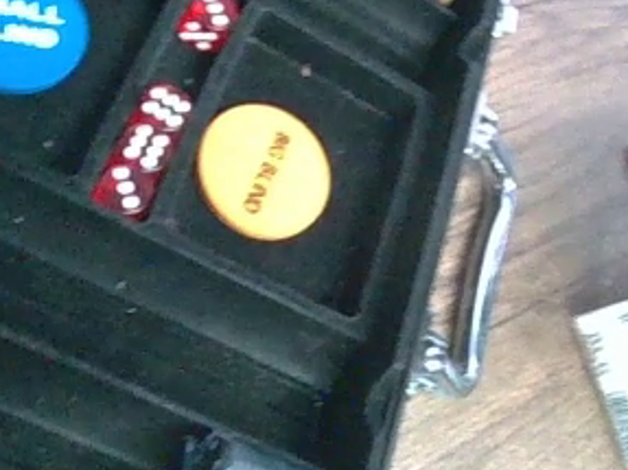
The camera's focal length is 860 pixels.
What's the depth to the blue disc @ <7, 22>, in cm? 26.8 centimetres
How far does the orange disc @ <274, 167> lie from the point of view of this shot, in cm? 29.7 centimetres
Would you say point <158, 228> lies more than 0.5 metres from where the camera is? no
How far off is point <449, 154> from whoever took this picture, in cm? 29.8 centimetres
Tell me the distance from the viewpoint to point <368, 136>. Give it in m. 0.323 metres
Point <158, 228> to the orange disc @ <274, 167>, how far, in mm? 58 millimetres
